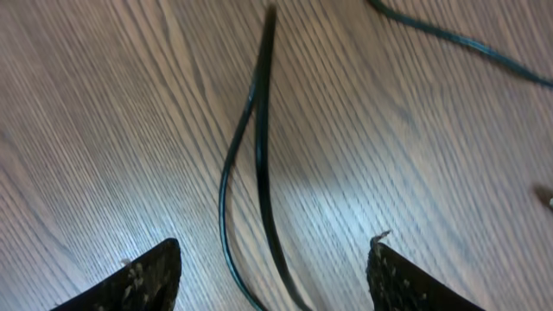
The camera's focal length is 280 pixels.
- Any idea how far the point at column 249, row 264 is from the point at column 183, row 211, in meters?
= 0.066
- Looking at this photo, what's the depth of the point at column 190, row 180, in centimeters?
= 21.4
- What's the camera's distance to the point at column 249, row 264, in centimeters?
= 21.9
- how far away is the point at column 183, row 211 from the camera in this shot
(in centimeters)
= 21.7
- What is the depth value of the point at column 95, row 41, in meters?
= 0.207
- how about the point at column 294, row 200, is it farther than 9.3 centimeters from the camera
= Yes
